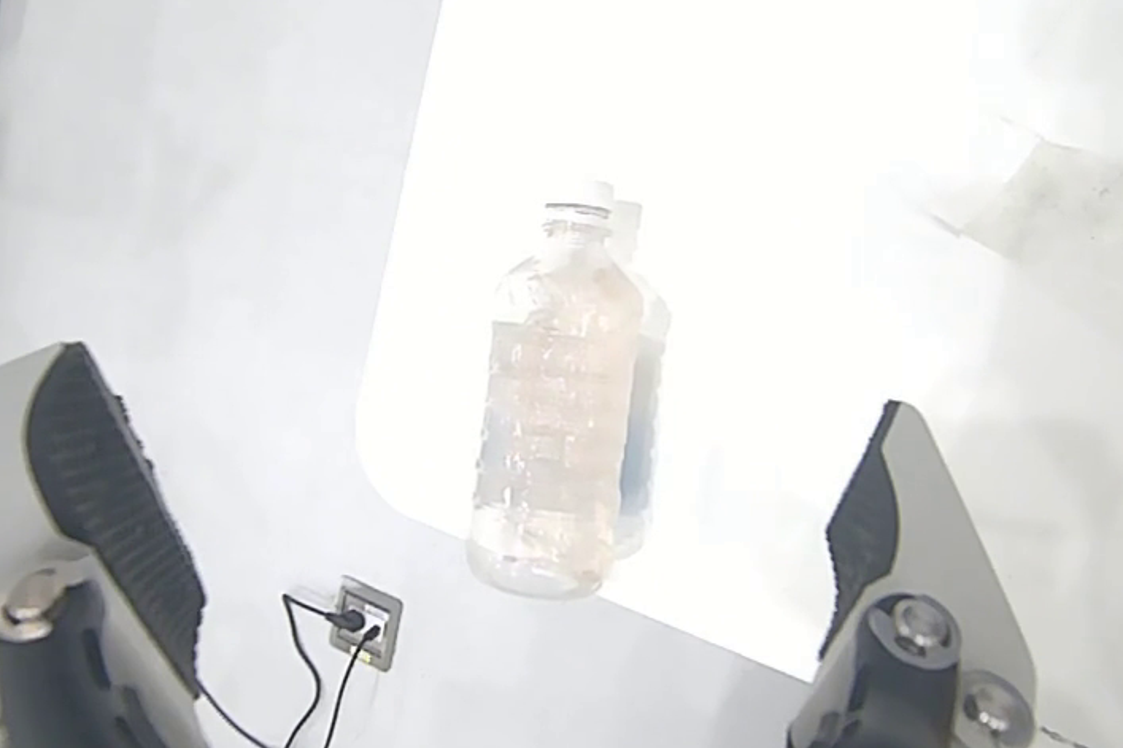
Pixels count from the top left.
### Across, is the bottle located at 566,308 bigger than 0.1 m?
nope

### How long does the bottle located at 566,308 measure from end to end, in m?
It's about 0.191 m long.

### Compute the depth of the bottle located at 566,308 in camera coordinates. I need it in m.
It's roughly 0.352 m from the lens.

